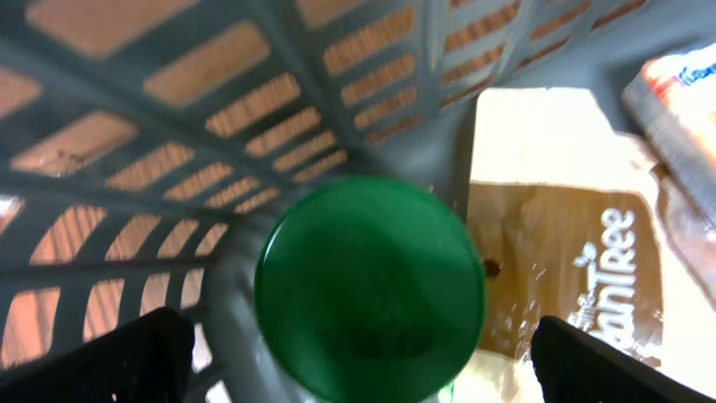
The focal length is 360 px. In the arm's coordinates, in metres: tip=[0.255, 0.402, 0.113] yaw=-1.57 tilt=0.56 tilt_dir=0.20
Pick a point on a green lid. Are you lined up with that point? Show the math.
Green lid: pixel (371, 273)
Spot straight below the gripper: (358, 325)
Offset right in the picture ≈ 0.003 m
Offset up in the picture ≈ 0.015 m
Picture right, in the arm's axes = (cos(yaw), sin(yaw)) = (cos(-1.57), sin(-1.57)) = (0.001, -1.000)
Picture up, in the arm's axes = (-sin(yaw), cos(yaw)) = (1.000, 0.001)
Move = offset right × picture right + offset up × picture up = 0.003 × (0.001, -1.000) + 0.015 × (1.000, 0.001) = (0.015, -0.003) m
Target = tip + move = (0.255, 0.402) + (0.015, -0.003) = (0.270, 0.399) m
Length of the move = √(0.015² + (-0.003)²) = 0.015 m
Lined up (within 0.02 m)? 0.015 < 0.02, so yes
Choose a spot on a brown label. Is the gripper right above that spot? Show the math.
Brown label: pixel (565, 235)
Spot straight below the gripper: (358, 325)
Offset right in the picture ≈ 0.073 m
Offset up in the picture ≈ 0.026 m
Picture right, in the arm's axes = (cos(yaw), sin(yaw)) = (cos(-1.57), sin(-1.57)) = (0.001, -1.000)
Picture up, in the arm's axes = (-sin(yaw), cos(yaw)) = (1.000, 0.001)
Move = offset right × picture right + offset up × picture up = 0.073 × (0.001, -1.000) + 0.026 × (1.000, 0.001) = (0.026, -0.073) m
Target = tip + move = (0.255, 0.402) + (0.026, -0.073) = (0.281, 0.329) m
Length of the move = √(0.026² + (-0.073)²) = 0.077 m
Lined up (within 0.02 m)? 0.077 ≥ 0.02, so no
